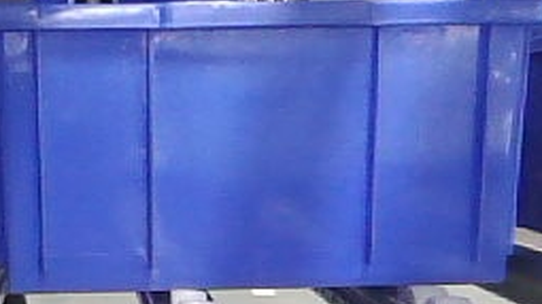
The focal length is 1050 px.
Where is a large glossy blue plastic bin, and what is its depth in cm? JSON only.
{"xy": [217, 143], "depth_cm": 63.1}
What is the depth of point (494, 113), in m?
0.624
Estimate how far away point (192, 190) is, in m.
0.640
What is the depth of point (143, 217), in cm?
64.8
